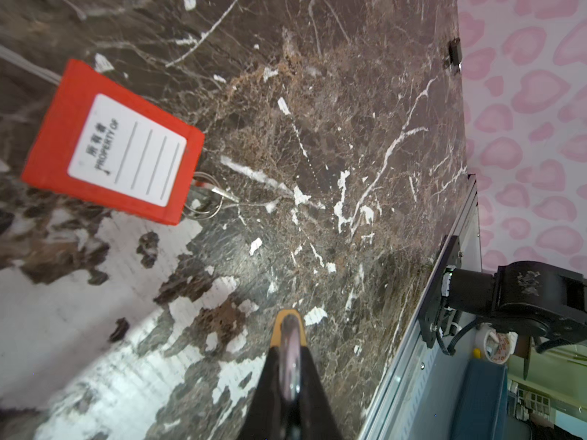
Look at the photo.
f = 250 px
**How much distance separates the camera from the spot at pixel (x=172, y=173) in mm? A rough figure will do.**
94 mm

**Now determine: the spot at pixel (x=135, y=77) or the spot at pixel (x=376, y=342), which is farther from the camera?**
The spot at pixel (x=376, y=342)

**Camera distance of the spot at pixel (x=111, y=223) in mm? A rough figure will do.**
98 mm

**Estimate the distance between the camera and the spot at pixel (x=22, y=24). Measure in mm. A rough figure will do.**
78 mm

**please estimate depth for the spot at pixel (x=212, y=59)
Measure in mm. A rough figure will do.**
125 mm

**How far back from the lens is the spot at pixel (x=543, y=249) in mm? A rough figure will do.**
598 mm

